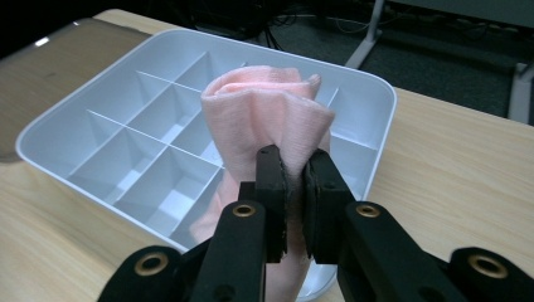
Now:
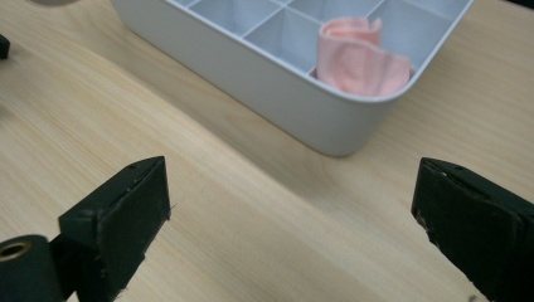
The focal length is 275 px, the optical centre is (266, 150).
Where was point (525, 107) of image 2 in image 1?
[464, 224]
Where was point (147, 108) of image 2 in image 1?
[96, 278]
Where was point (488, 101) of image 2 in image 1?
[428, 221]
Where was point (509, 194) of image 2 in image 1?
on the gripper
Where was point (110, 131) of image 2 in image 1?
out of view
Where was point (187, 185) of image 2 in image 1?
out of view
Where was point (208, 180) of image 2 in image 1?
out of view
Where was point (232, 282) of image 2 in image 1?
out of view
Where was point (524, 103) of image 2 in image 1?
[462, 219]
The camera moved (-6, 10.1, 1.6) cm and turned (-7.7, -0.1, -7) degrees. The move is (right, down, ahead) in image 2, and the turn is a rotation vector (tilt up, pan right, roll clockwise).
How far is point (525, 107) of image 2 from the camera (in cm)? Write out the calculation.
In image 1: (464, 224)
Lens distortion: small
Corrected for the turn = (464, 224) rotated by (7.7, 0.1, 7) degrees = (450, 208)
Parallax in y = 208 − 107 = 101 px
Pixels from centre = 208 − 150 = 58 px
Depth = (focal length × move down − pixels from centre × move ahead) / parallax = (275 × 10.1 − 58 × 1.6) / 101 = (2777.5 − 92.8) / 101 = 2684.7 / 101 = 26.6 cm
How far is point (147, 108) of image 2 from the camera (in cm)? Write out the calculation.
In image 1: (96, 278)
Lens distortion: small
Corrected for the turn = (96, 278) rotated by (7.7, 0.1, 7) degrees = (93, 215)
Parallax in y = 215 − 108 = 107 px
Pixels from centre = 215 − 150 = 65 px
Depth = (focal length × move down − pixels from centre × move ahead) / parallax = (275 × 10.1 − 65 × 1.6) / 107 = (2777.5 − 104) / 107 = 2673.5 / 107 = 25.0 cm
